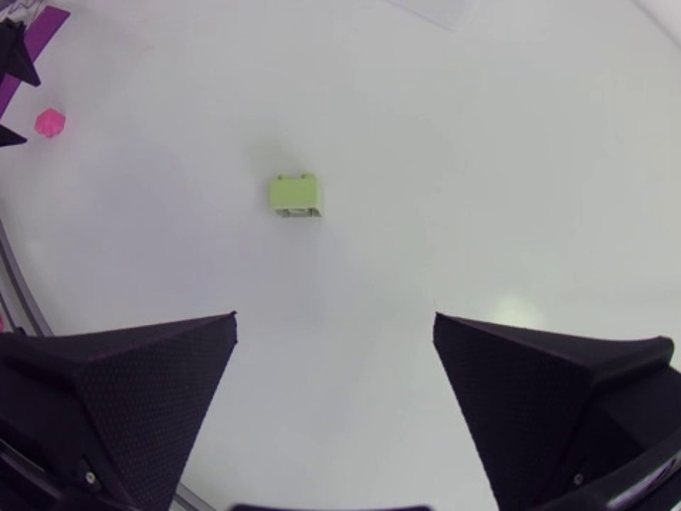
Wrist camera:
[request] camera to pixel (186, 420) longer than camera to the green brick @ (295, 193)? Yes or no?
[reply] no
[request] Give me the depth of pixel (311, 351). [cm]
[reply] 22.0 cm
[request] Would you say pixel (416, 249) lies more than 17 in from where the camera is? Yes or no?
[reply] no
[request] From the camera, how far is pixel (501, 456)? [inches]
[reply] 2.6 in
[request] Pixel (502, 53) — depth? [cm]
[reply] 22.7 cm
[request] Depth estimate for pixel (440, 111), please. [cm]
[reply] 22.7 cm
